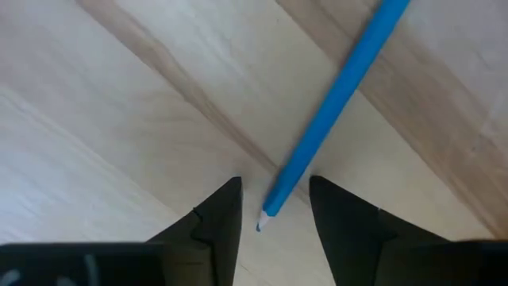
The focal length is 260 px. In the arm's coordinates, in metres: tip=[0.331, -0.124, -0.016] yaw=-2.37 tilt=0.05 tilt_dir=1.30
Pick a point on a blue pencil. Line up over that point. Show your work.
Blue pencil: at (376, 34)
Spot straight below the gripper: (279, 190)
Gap right in the picture ≈ 0.027 m
Gap up in the picture ≈ 0.061 m
Picture right, in the arm's axes = (cos(yaw), sin(yaw)) = (cos(-2.37), sin(-2.37)) = (-0.717, -0.697)
Picture up, in the arm's axes = (-sin(yaw), cos(yaw)) = (0.697, -0.717)
Move = gap right × picture right + gap up × picture up = 0.027 × (-0.717, -0.697) + 0.061 × (0.697, -0.717) = (0.023, -0.063) m
New position = tip + move = (0.331, -0.124) + (0.023, -0.063) = (0.354, -0.187) m
Distance to move = √(0.023² + (-0.063)²) = 0.067 m
Lined up already (within 0.02 m)? 0.067 ≥ 0.02, so no
